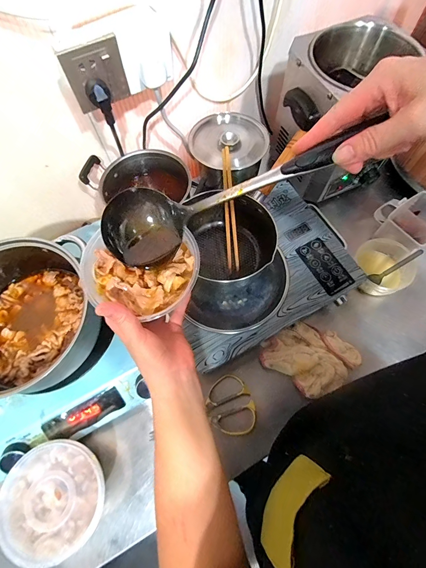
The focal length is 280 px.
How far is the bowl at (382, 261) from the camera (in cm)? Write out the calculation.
Opposite edges: (354, 258), (418, 258)
True span ≈ 13.2 cm
Apparent span = 418 - 354 = 64 px
Distance from the camera = focal length * true span / apparent span = 280 * 13.2 / 64 = 57.8 cm
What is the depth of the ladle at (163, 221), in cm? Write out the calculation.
Opposite edges: (109, 201), (387, 119)
True span ≈ 30.8 cm
Apparent span = sqrt((387 - 109)^2 + (201 - 119)^2) = 290 px
Distance from the camera = focal length * true span / apparent span = 280 * 30.8 / 290 = 29.7 cm
